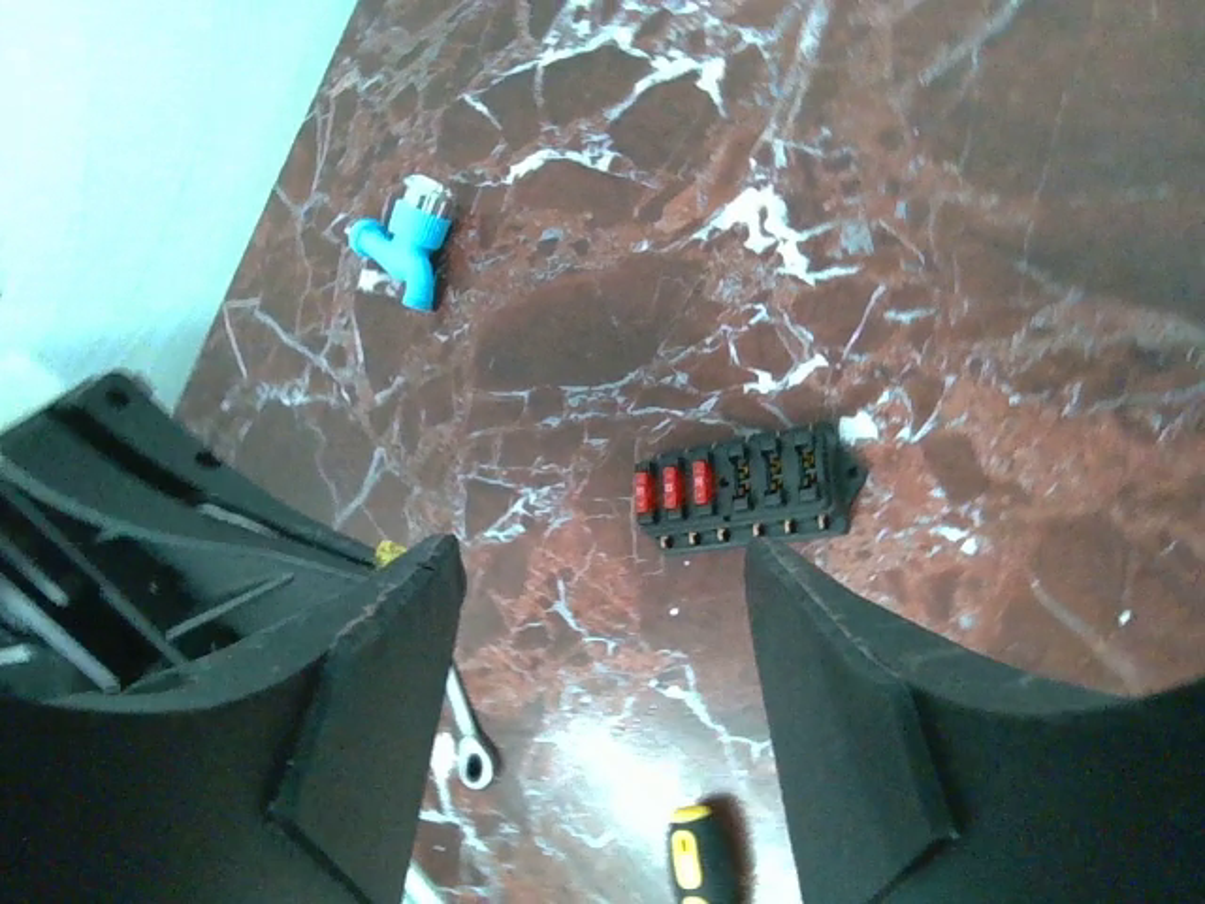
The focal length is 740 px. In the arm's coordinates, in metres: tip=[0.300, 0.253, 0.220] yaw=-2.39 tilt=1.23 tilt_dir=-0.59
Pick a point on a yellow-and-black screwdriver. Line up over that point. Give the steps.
Yellow-and-black screwdriver: at (705, 865)
Going straight down, the gripper lands at: (856, 614)
Offset right in the image: about -0.067 m
Offset up in the image: about -0.102 m
Image right, in the arm's axes = (cos(yaw), sin(yaw)) = (cos(-2.39), sin(-2.39)) = (-0.731, -0.683)
Image up, in the arm's axes = (-sin(yaw), cos(yaw)) = (0.683, -0.731)
Move = offset right * image right + offset up * image up = -0.067 * (-0.731, -0.683) + (-0.102) * (0.683, -0.731) = (-0.021, 0.120) m
Goal = tip + move = (0.300, 0.253) + (-0.021, 0.120) = (0.279, 0.373) m
Distance to move = sqrt((-0.021)^2 + 0.120^2) = 0.122 m
Lined up already (within 0.02 m)? 0.122 >= 0.02, so no
